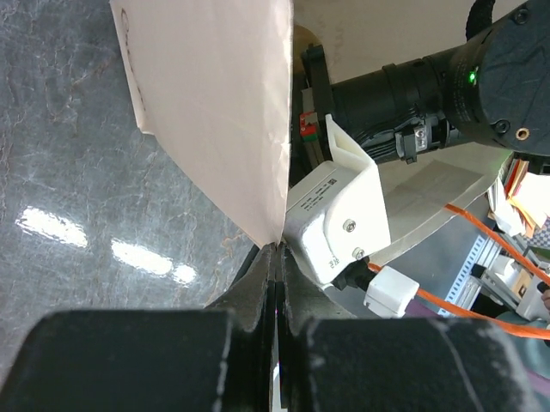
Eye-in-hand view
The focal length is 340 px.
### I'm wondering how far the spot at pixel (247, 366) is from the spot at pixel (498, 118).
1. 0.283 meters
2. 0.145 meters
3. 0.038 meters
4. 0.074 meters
2. 0.145 meters

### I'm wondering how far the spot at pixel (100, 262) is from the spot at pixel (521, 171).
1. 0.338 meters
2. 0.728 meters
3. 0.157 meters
2. 0.728 meters

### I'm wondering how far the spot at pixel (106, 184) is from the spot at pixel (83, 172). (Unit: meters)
0.023 meters.

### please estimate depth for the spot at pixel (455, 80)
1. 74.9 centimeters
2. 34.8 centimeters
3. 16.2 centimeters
3. 16.2 centimeters

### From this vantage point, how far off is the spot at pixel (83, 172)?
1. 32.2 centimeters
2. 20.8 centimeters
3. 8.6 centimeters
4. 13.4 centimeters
1. 32.2 centimeters

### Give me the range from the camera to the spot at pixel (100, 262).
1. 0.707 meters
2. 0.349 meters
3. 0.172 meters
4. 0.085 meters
2. 0.349 meters

